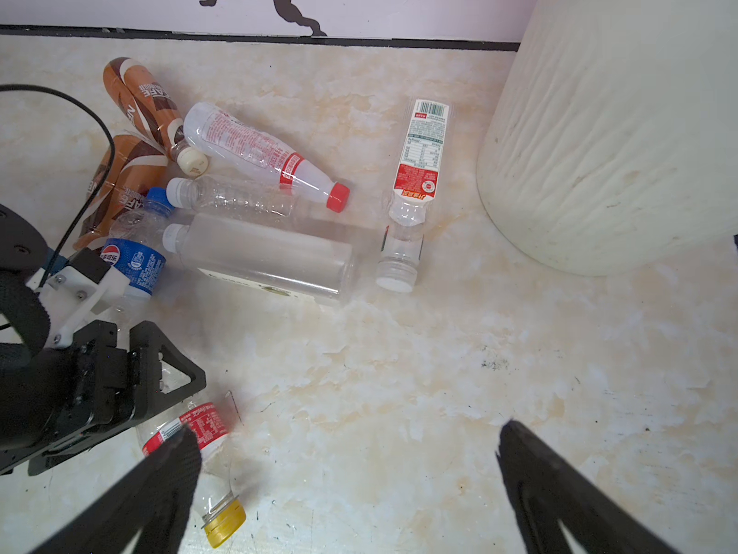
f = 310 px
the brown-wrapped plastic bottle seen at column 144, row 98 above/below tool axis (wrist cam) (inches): 3.3 up
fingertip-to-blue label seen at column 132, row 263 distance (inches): 12.2
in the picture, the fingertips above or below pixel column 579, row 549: above
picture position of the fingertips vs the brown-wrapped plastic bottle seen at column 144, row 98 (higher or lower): lower
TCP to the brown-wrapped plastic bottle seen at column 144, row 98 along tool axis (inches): 14.2
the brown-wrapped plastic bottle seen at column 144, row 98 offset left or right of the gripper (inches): 9.5 left
